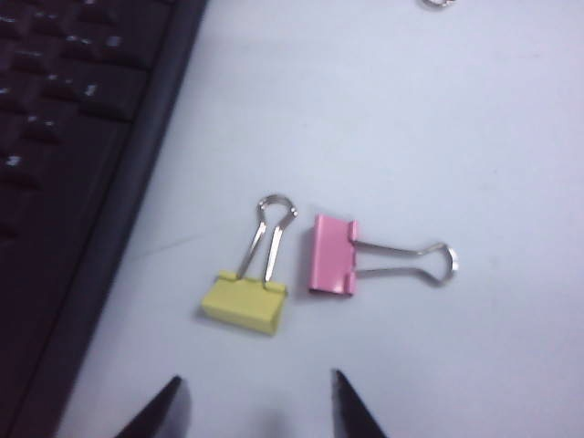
[INFO] camera range to the yellow binder clip at (243, 302): 14 centimeters
[INFO] excess range of the spot at pixel (452, 62) relative to the spot at pixel (545, 242): 3 centimeters
[INFO] depth at the pink clip at (332, 255): 14 centimeters
[INFO] viewer distance to the spot at pixel (559, 119): 15 centimeters
[INFO] the spot at pixel (281, 17) distance to camera: 18 centimeters
[INFO] distance from camera to the spot at pixel (493, 320): 13 centimeters
